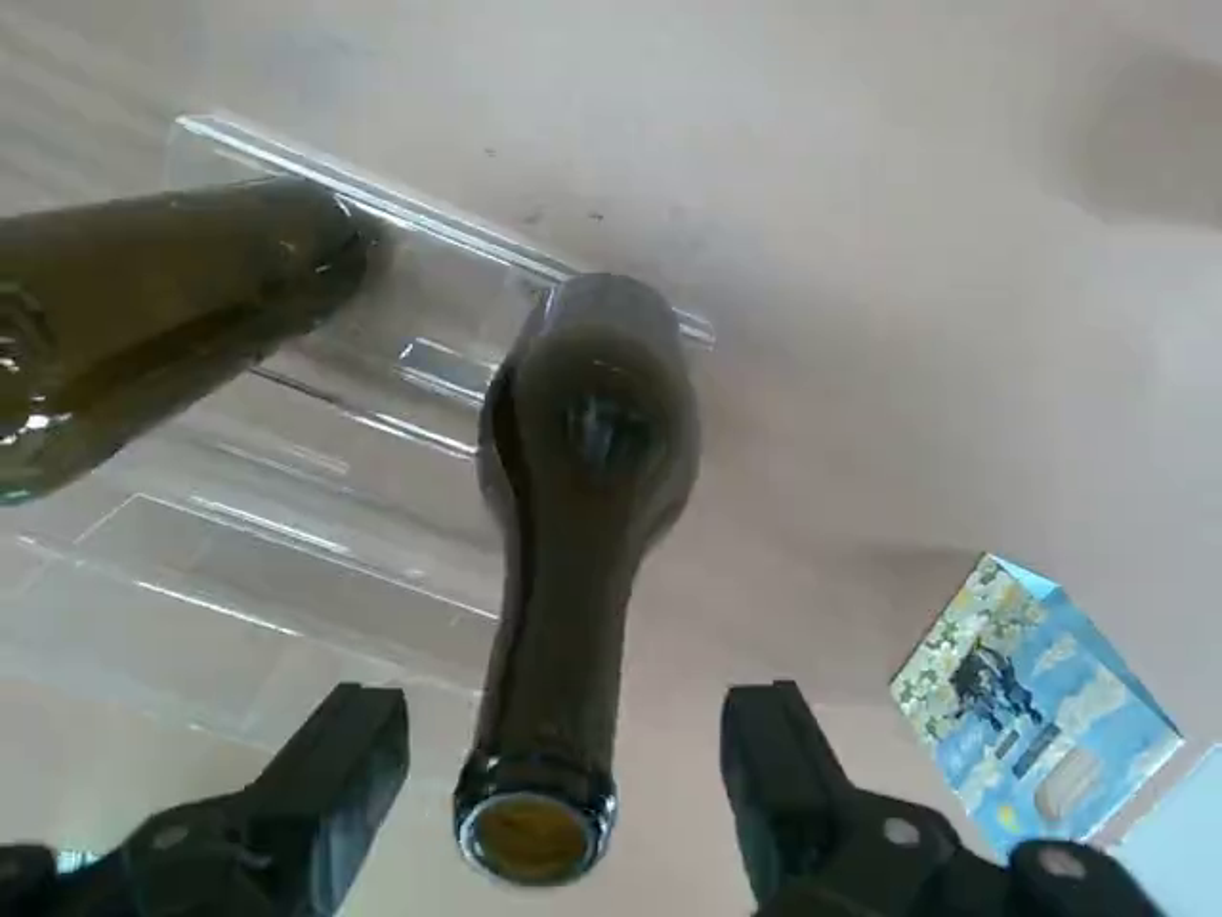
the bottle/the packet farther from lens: packet
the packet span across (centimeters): 15.4
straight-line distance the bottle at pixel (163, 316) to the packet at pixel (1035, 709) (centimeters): 44.7
